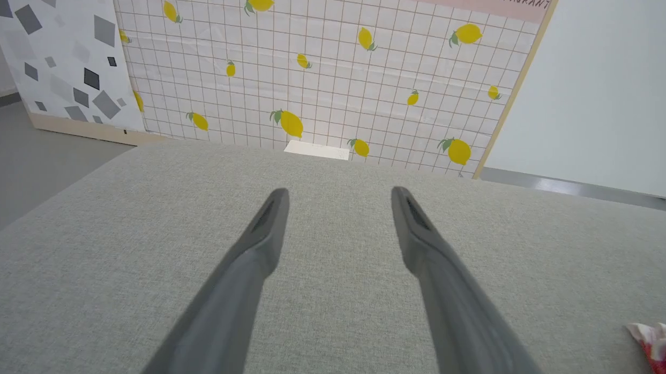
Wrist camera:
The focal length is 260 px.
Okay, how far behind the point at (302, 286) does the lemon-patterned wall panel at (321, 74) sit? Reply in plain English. Relative to the point at (302, 286), the lemon-patterned wall panel at (321, 74) is further back by 576mm.
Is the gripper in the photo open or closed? It is open.
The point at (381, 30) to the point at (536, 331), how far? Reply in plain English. Measured in 3D, the distance from the point at (381, 30) to the point at (536, 331) is 749mm.
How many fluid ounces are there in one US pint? There are 16 US fluid ounces in one US pint.
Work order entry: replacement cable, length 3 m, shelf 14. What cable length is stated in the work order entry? The stated cable length is 3 m.
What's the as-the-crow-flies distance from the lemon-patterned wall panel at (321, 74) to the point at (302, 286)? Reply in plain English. The lemon-patterned wall panel at (321, 74) and the point at (302, 286) are 717mm apart.
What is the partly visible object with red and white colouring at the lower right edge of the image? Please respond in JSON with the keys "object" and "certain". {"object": "crumpled red and white item, possibly fabric or packaging", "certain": false}
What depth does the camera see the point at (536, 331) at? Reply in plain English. In camera coordinates, the point at (536, 331) has a depth of 200mm.
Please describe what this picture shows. The picture shows two grey gripper fingers above a plain grey surface, with upright panels behind it, including one decorated with yellow lemons on a grid.
